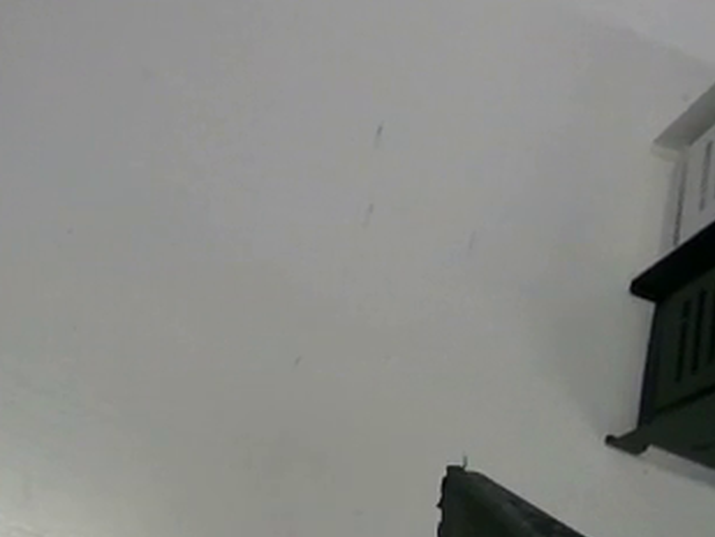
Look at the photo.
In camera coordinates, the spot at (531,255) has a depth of 22 inches.
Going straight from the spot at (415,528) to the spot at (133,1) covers 14 inches.
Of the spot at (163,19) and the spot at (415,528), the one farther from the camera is the spot at (163,19).
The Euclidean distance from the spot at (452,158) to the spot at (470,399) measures 6 inches.
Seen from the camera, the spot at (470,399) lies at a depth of 20 inches.
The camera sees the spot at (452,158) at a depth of 23 inches.
